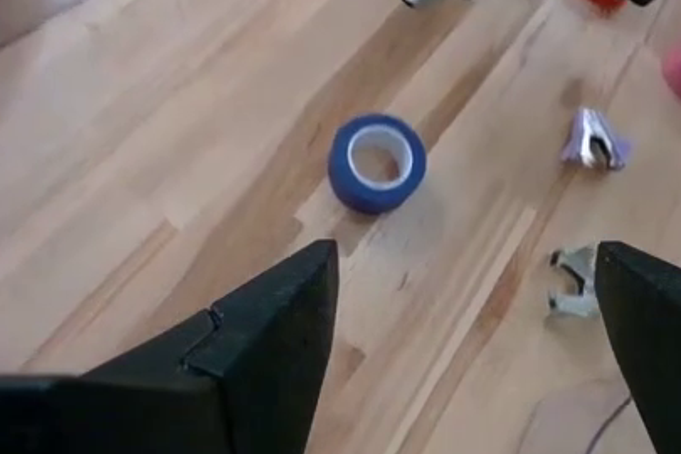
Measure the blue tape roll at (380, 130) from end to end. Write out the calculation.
Physical size ~ 6.2 cm
Edge pixels: (328, 164), (426, 164)
Apparent size = 426 - 328 = 98 px
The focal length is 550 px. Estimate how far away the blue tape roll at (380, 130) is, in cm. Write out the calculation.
Distance from the camera = focal length * physical size / apparent size = 550 * 6.2 / 98 = 34.8 cm
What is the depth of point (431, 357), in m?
0.331
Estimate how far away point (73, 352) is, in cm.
27.9
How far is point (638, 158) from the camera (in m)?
0.437
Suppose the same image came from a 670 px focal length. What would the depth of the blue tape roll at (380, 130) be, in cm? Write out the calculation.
Distance from the camera = focal length * physical size / apparent size = 670 * 6.2 / 98 = 42.4 cm
